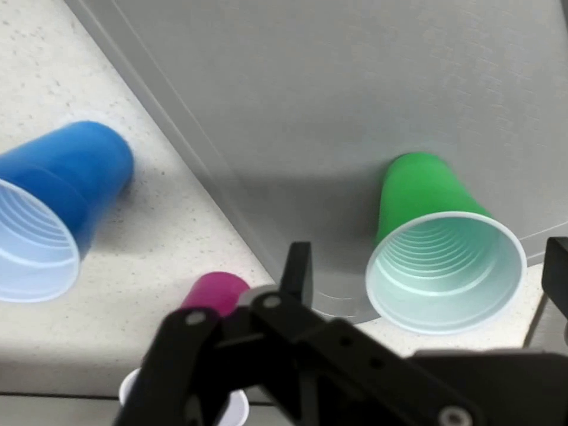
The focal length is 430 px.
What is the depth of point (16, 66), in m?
0.309
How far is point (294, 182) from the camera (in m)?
0.353
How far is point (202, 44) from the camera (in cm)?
29.9
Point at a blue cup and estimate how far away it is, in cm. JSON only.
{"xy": [47, 207], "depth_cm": 23.1}
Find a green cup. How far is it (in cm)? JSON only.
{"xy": [444, 245], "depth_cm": 31.4}
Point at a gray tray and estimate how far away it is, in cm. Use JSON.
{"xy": [343, 106], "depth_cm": 32.1}
